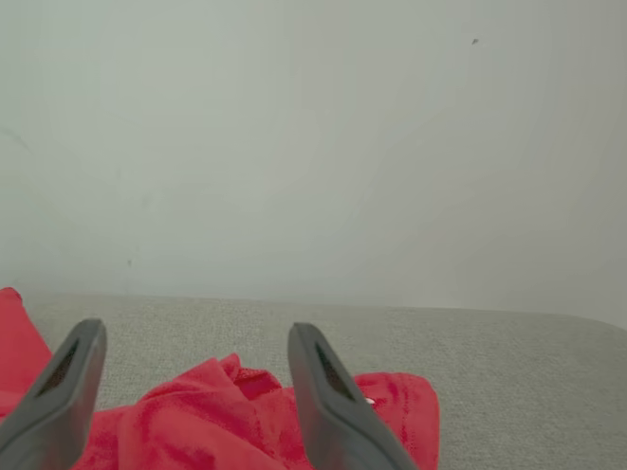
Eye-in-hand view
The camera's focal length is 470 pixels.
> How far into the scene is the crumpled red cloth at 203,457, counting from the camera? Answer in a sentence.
It's about 16.6 centimeters away.
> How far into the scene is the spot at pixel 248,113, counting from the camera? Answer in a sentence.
It's about 55.8 centimeters away.
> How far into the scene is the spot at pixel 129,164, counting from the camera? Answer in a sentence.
It's about 56.4 centimeters away.
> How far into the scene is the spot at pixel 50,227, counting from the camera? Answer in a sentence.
It's about 58.7 centimeters away.
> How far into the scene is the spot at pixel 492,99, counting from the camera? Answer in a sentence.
It's about 59.4 centimeters away.
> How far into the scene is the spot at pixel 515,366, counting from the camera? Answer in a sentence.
It's about 36.7 centimeters away.
